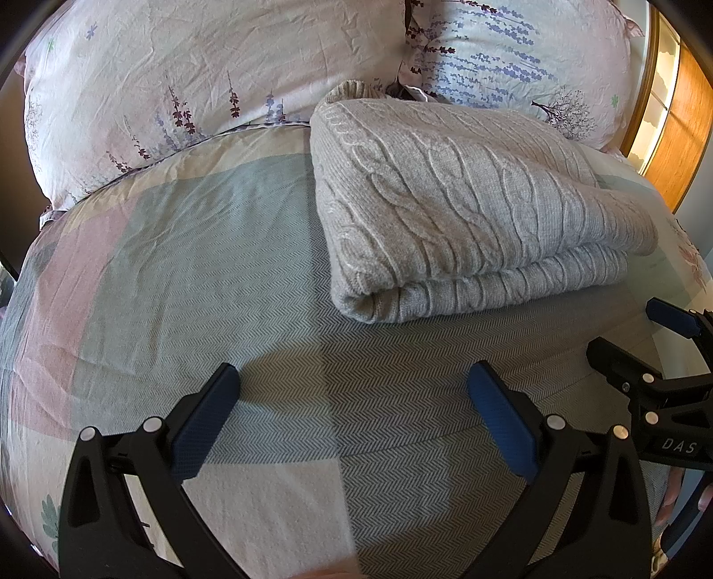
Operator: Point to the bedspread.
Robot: (187, 267)
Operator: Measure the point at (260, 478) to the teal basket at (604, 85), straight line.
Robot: I can't spot any teal basket.
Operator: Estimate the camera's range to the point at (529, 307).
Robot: 18.4 cm
